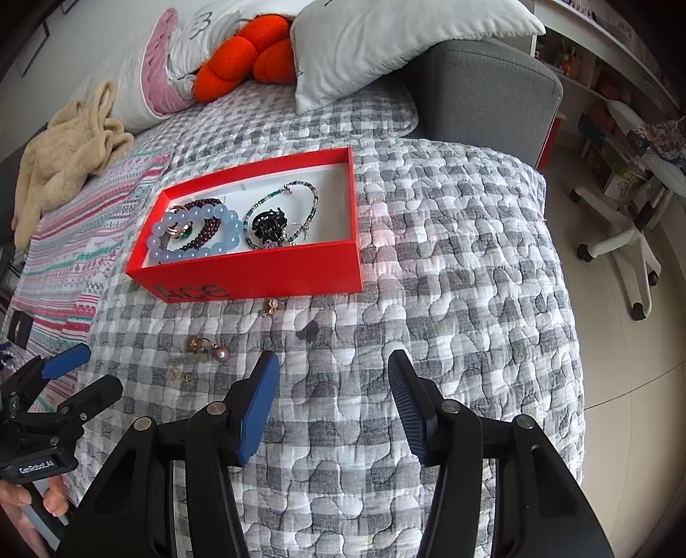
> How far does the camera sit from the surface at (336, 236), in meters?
About 0.158 m from the camera.
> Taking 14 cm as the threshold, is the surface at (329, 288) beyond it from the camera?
Yes
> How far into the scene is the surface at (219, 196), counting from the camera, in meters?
The camera is 0.201 m from the surface at (219, 196).
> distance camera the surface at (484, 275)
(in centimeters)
Approximately 17.7 cm.
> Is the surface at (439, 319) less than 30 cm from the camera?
Yes
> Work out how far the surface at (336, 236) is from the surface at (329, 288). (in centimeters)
Looks like 3.9 cm.
